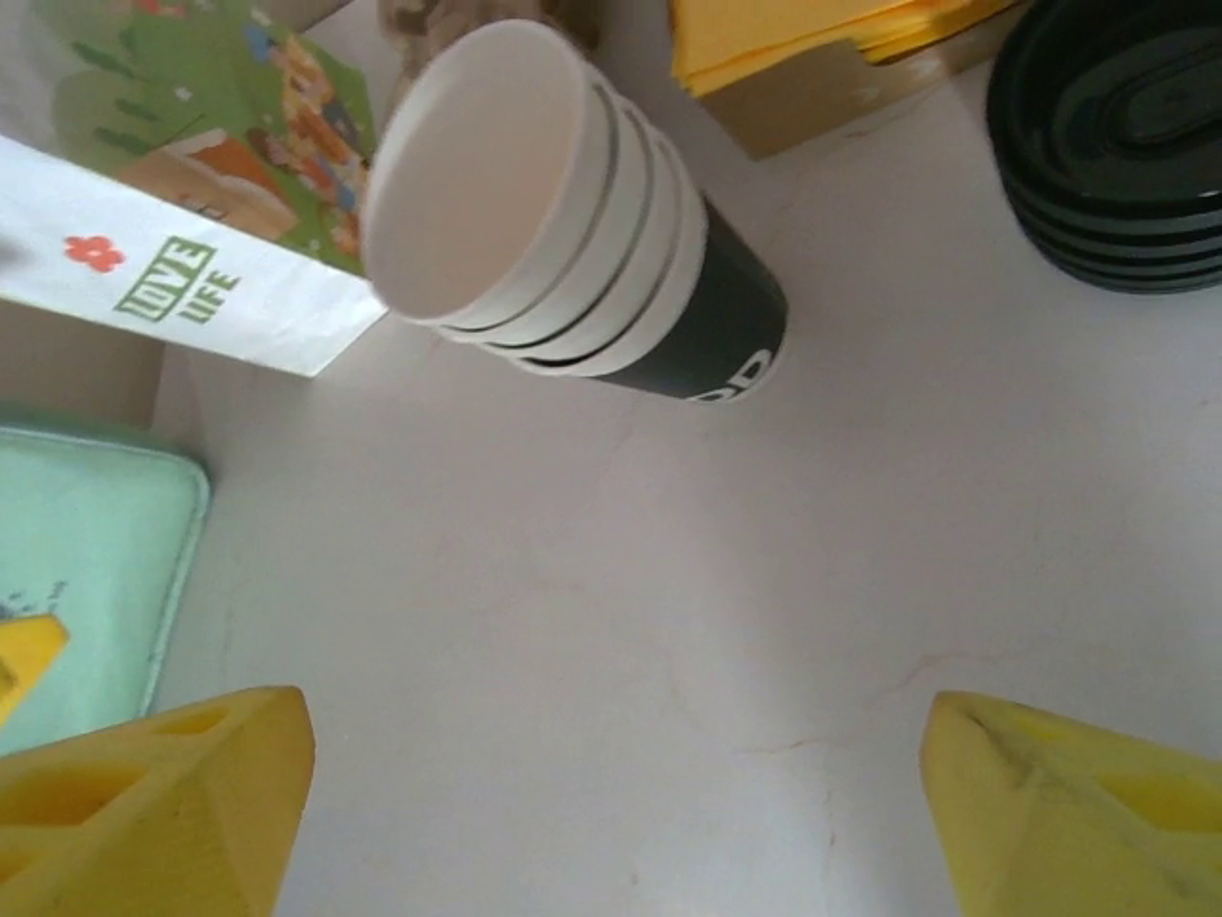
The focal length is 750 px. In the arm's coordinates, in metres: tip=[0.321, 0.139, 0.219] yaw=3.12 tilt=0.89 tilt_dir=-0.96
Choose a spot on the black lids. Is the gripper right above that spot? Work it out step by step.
Black lids: pixel (1117, 153)
Spot straight below the gripper: (970, 662)
Gap right in the picture ≈ 0.061 m
Gap up in the picture ≈ 0.142 m
Picture right, in the arm's axes = (cos(yaw), sin(yaw)) = (cos(3.12), sin(3.12)) = (-1.000, 0.022)
Picture up, in the arm's axes = (-sin(yaw), cos(yaw)) = (-0.022, -1.000)
Move = gap right * picture right + gap up * picture up = 0.061 * (-1.000, 0.022) + 0.142 * (-0.022, -1.000) = (-0.064, -0.141) m
New position = tip + move = (0.321, 0.139) + (-0.064, -0.141) = (0.257, -0.002) m
Distance to move = sqrt((-0.064)^2 + (-0.141)^2) = 0.155 m
Lined up (within 0.02 m)? 0.155 >= 0.02, so no
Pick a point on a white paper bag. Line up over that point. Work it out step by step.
White paper bag: pixel (170, 249)
Spot straight below the gripper: (970, 662)
Gap right in the picture ≈ -0.342 m
Gap up in the picture ≈ 0.201 m
Picture right, in the arm's axes = (cos(yaw), sin(yaw)) = (cos(3.12), sin(3.12)) = (-1.000, 0.022)
Picture up, in the arm's axes = (-sin(yaw), cos(yaw)) = (-0.022, -1.000)
Move = gap right * picture right + gap up * picture up = -0.342 * (-1.000, 0.022) + 0.201 * (-0.022, -1.000) = (0.338, -0.209) m
New position = tip + move = (0.321, 0.139) + (0.338, -0.209) = (0.659, -0.070) m
Distance to move = sqrt(0.338^2 + (-0.209)^2) = 0.397 m
Lined up before moving (within 0.02 m)? 0.397 >= 0.02, so no
